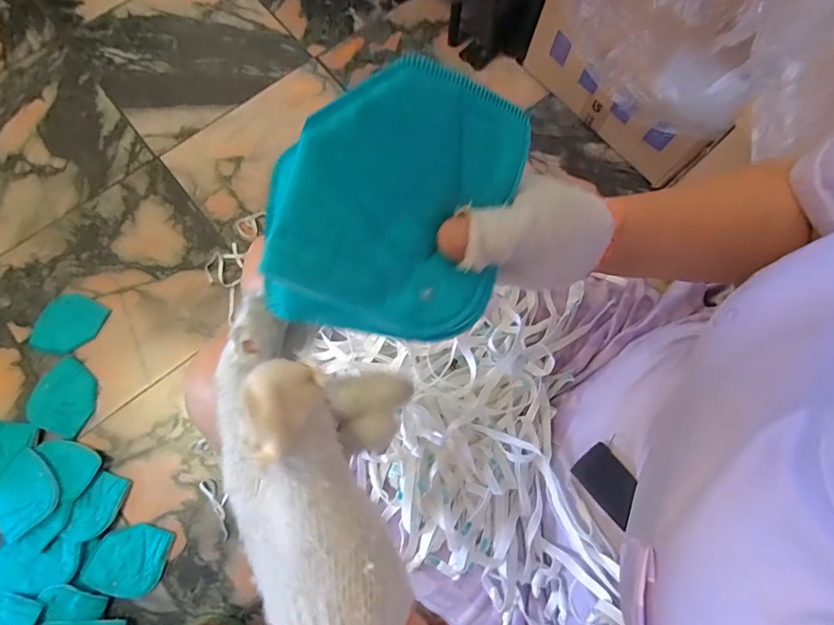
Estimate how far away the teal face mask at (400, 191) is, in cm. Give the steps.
Opposite edges: (417, 53), (417, 341)
Physical size ≈ 12.1 cm
Apparent size = 341 − 53 = 288 px
Focal length ≈ 450 px
Depth = focal length × physical size ÷ apparent size = 450 × 12.1 ÷ 288 = 18.9 cm
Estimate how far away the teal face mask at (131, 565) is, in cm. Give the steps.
Opposite edges: (139, 523), (113, 597)
Physical size ≈ 12.9 cm
Apparent size = √((139 − 113)² + (597 − 523)²) = 78 px
Depth = focal length × physical size ÷ apparent size = 450 × 12.9 ÷ 78 = 74.4 cm
